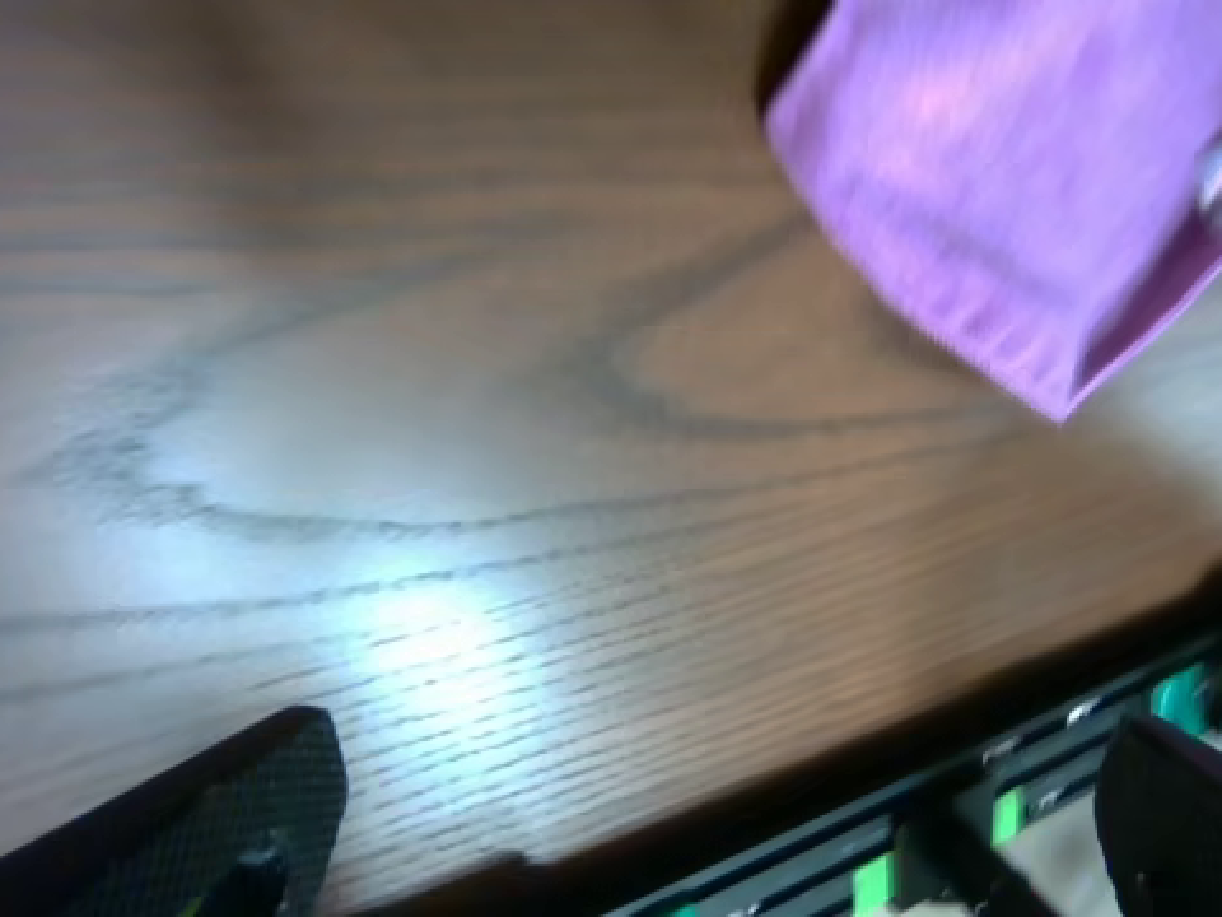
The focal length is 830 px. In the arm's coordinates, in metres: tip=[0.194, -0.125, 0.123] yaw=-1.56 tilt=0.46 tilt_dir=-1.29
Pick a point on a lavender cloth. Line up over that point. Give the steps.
Lavender cloth: pixel (996, 128)
Going straight down, the gripper lands at: (482, 430)
Offset right in the picture: about 0.147 m
Offset up in the picture: about 0.075 m
Picture right, in the arm's axes = (cos(yaw), sin(yaw)) = (cos(-1.56), sin(-1.56)) = (0.011, -1.000)
Picture up, in the arm's axes = (-sin(yaw), cos(yaw)) = (1.000, 0.011)
Move = offset right * picture right + offset up * picture up = 0.147 * (0.011, -1.000) + 0.075 * (1.000, 0.011) = (0.077, -0.146) m
New position = tip + move = (0.194, -0.125) + (0.077, -0.146) = (0.271, -0.271) m
Distance to move = sqrt(0.077^2 + (-0.146)^2) = 0.165 m
Already lined up (within 0.02 m)? 0.165 >= 0.02, so no
